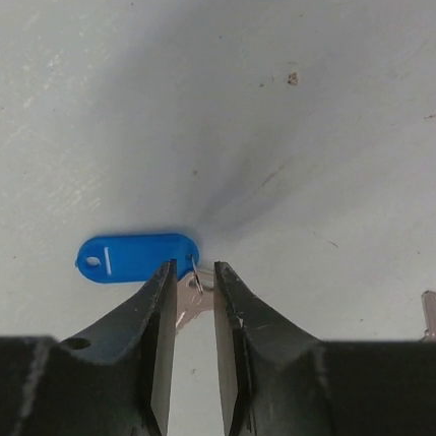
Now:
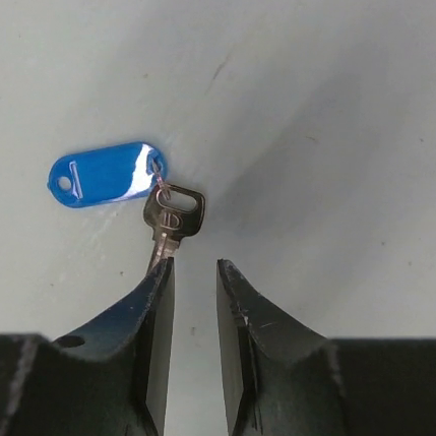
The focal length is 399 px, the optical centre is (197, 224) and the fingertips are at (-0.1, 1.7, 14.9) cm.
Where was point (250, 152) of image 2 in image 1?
[278, 250]
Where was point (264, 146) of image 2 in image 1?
[292, 247]
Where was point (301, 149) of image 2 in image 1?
[321, 252]
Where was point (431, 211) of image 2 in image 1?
[404, 302]
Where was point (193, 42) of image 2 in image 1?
[252, 147]
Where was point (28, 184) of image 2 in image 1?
[52, 258]
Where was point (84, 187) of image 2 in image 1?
[114, 267]
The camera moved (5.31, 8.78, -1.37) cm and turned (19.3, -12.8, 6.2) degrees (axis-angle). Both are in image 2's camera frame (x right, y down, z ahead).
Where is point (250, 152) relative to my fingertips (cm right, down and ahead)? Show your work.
In image 1: (278, 250)
Lens distortion: small
With the camera's turn undone = (278, 250) rotated by (-19.3, 12.8, -6.2) degrees = (400, 386)
Disparity in y = 386 - 152 = 234 px
Pixels from centre = 386 - 224 = 162 px
Depth = (focal length * move down - pixels from centre * move ahead) / disparity = (399 * 8.78 - 162 * (-1.37)) / 234 = (3503.22 - (-221.94)) / 234 = 3725.16 / 234 = 15.9 cm
Right of the camera = (x - centre x) * depth / focal length = (250 - 197) * 15.9 / 399 = 2.1 cm
Down from the camera = (y - centre y) * depth / focal length = (152 - 224) * 15.9 / 399 = -2.9 cm
From the fingertips = (right, down, depth) - fingertips = (2.1, -2.9, 15.9) - (-0.1, 1.7, 14.9) = (2.2, -4.6, 1.0) cm
Between the fingers? no
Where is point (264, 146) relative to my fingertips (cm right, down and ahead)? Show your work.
In image 1: (292, 247)
Lens distortion: small
With the camera's turn undone = (292, 247) rotated by (-19.3, 12.8, -6.2) degrees = (417, 381)
Disparity in y = 381 - 146 = 235 px
Pixels from centre = 381 - 224 = 157 px
Depth = (focal length * move down - pixels from centre * move ahead) / disparity = (399 * 8.78 - 157 * (-1.37)) / 235 = (3503.22 - (-215.09)) / 235 = 3718.31 / 235 = 15.8 cm
Right of the camera = (x - centre x) * depth / focal length = (264 - 197) * 15.8 / 399 = 2.7 cm
Down from the camera = (y - centre y) * depth / focal length = (146 - 224) * 15.8 / 399 = -3.1 cm
From the fingertips = (right, down, depth) - fingertips = (2.7, -3.1, 15.8) - (-0.1, 1.7, 14.9) = (2.8, -4.8, 0.9) cm
Between the fingers? no
